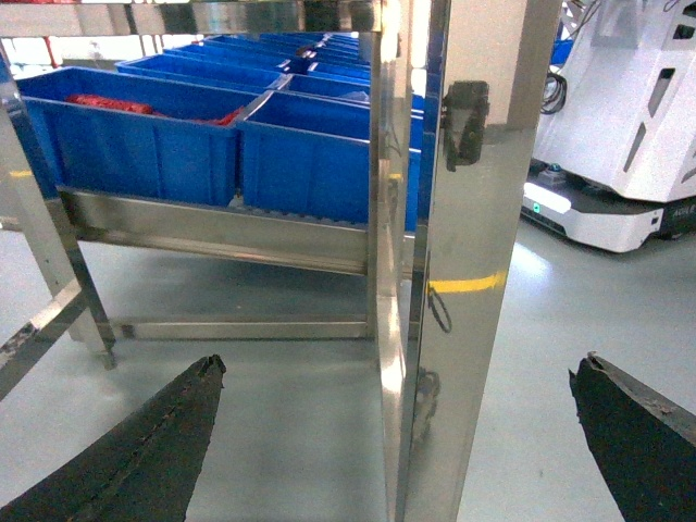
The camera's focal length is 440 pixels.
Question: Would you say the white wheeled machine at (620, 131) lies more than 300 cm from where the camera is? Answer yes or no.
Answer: No

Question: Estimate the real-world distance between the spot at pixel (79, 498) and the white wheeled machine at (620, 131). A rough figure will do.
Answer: Approx. 142 cm

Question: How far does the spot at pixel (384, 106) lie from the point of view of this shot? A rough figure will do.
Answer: Approx. 70 cm

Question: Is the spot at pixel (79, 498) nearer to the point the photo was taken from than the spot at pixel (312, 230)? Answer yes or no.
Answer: Yes

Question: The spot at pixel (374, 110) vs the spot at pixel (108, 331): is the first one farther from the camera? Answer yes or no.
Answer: No

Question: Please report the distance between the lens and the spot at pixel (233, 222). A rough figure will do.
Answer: Approx. 85 cm

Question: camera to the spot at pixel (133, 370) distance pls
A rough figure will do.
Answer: Approx. 89 cm

